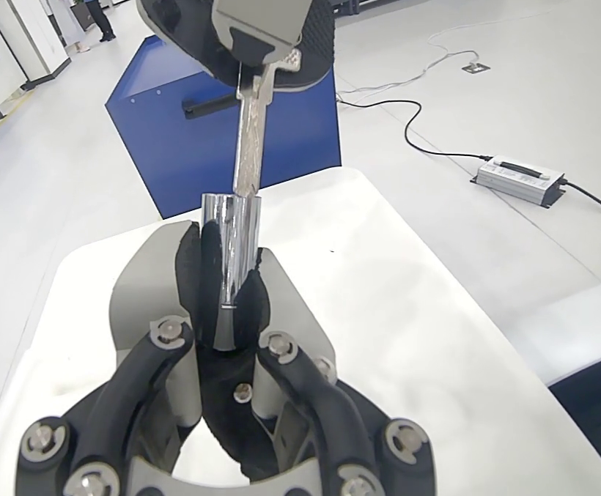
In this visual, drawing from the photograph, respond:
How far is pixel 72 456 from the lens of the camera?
0.199ft

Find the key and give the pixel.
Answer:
[250,135]

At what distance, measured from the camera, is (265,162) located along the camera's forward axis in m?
0.71

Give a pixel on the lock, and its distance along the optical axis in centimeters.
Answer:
(234, 213), 10.6 centimeters

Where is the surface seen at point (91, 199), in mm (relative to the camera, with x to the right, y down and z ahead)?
(-1317, -314, 2030)

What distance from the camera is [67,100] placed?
4006mm

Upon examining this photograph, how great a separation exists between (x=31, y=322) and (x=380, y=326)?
1.56m

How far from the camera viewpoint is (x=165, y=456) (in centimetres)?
7.8

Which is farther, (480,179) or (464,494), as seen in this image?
(480,179)

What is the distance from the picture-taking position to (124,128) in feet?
2.00

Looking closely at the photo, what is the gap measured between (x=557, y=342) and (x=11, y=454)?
0.82 meters

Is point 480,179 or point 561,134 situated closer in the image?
point 480,179

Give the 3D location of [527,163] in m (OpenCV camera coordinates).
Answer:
(0.955, -0.360, 1.669)

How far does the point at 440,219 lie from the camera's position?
4.867 ft

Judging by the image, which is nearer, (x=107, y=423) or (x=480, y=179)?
(x=107, y=423)

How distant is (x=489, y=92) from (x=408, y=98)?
424mm

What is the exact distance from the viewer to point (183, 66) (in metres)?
0.66

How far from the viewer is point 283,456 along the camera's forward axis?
83 mm

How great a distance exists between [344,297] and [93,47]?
7.26 m
